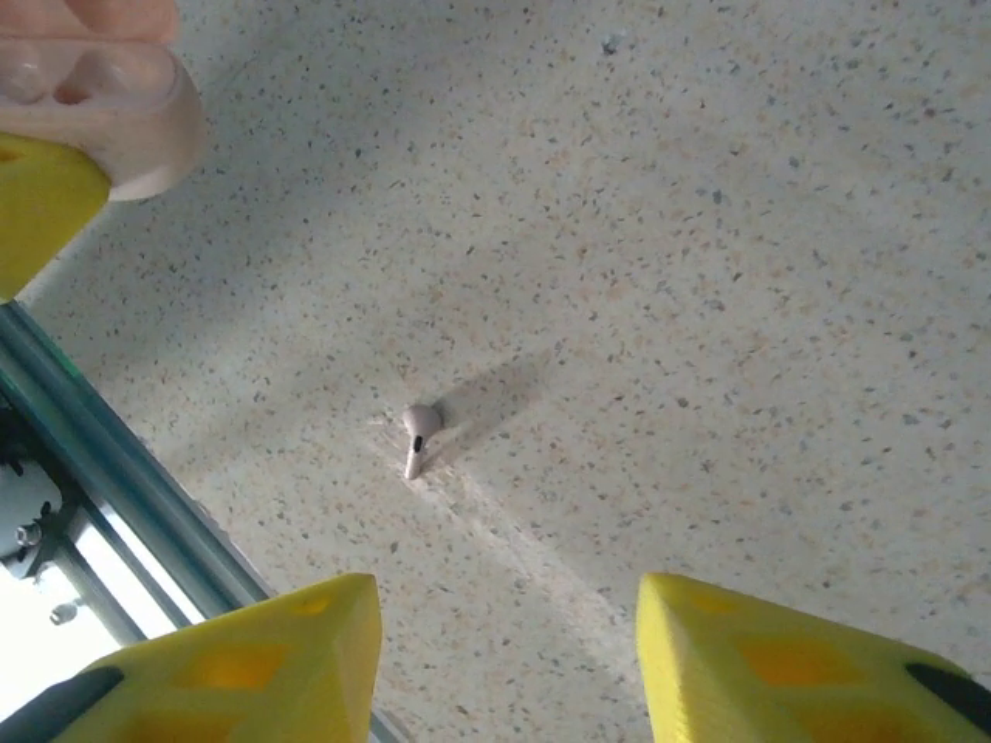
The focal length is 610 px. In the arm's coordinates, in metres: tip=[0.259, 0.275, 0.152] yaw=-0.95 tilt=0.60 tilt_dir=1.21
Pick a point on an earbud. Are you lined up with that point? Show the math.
Earbud: pixel (421, 418)
Spot straight below the gripper: (640, 479)
Offset right in the picture ~ -0.086 m
Offset up in the picture ~ 0.022 m
Picture right, in the arm's axes = (cos(yaw), sin(yaw)) = (cos(-0.95), sin(-0.95)) = (0.582, -0.813)
Picture up, in the arm's axes = (-sin(yaw), cos(yaw)) = (0.813, 0.582)
Move = offset right * picture right + offset up * picture up = -0.086 * (0.582, -0.813) + 0.022 * (0.813, 0.582) = (-0.032, 0.083) m
New position = tip + move = (0.259, 0.275) + (-0.032, 0.083) = (0.227, 0.358) m
Length of the move = sqrt((-0.032)**2 + 0.083**2) = 0.089 m
Lined up (within 0.02 m)? 0.089 >= 0.02, so no
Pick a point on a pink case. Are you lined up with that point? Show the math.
Pink case: pixel (95, 84)
Spot straight below the gripper: (640, 479)
Offset right in the picture ~ -0.087 m
Offset up in the picture ~ 0.097 m
Picture right, in the arm's axes = (cos(yaw), sin(yaw)) = (cos(-0.95), sin(-0.95)) = (0.582, -0.813)
Picture up, in the arm's axes = (-sin(yaw), cos(yaw)) = (0.813, 0.582)
Move = offset right * picture right + offset up * picture up = -0.087 * (0.582, -0.813) + 0.097 * (0.813, 0.582) = (0.028, 0.127) m
New position = tip + move = (0.259, 0.275) + (0.028, 0.127) = (0.287, 0.402) m
Length of the move = sqrt(0.028**2 + 0.127**2) = 0.130 m
Lined up (within 0.02 m)? 0.130 >= 0.02, so no
